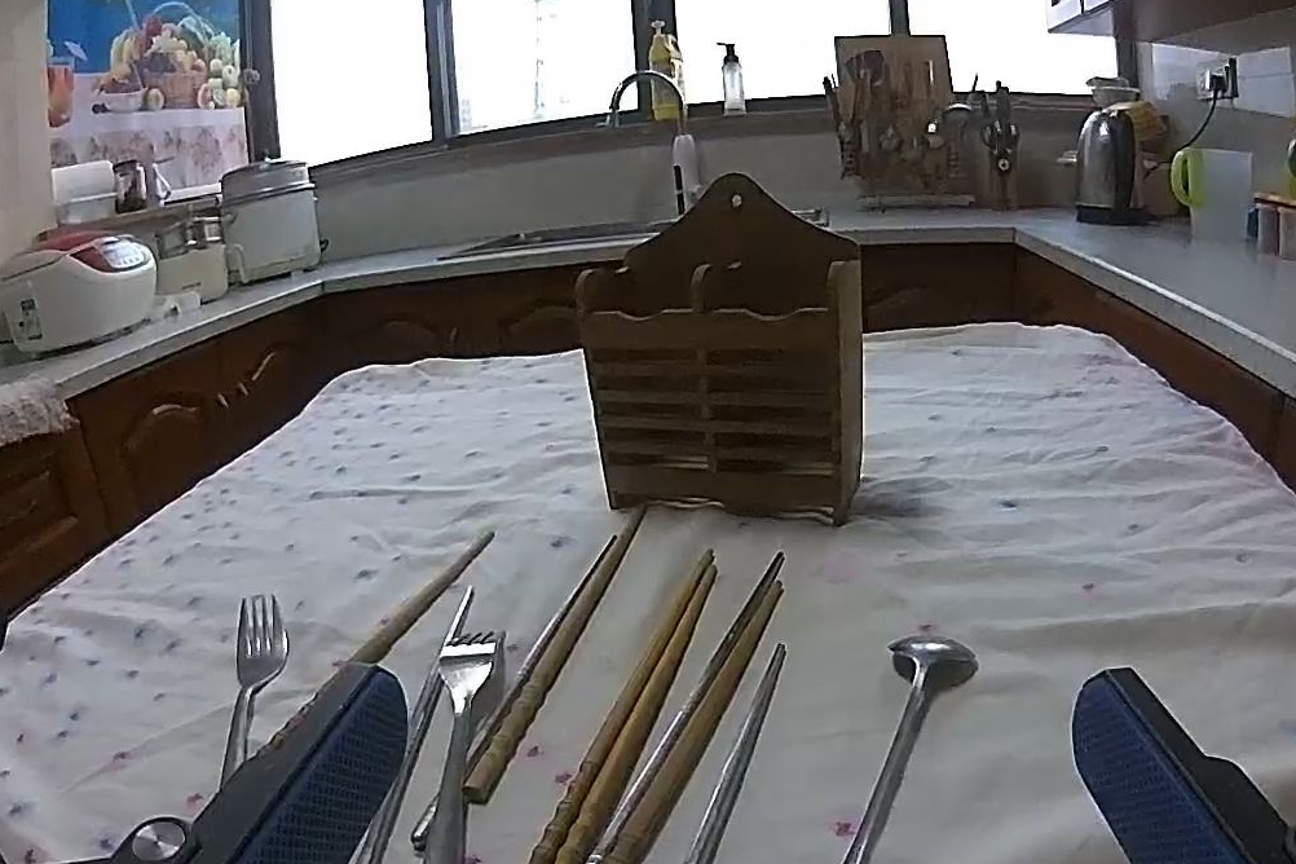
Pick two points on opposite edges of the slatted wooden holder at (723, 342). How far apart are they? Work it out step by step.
True span ≈ 19.1 cm
Edges: (719, 179), (719, 503)
Apparent span = 503 − 179 = 324 px
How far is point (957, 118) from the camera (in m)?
1.68
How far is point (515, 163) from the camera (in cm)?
201.2
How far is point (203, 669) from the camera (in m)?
0.31
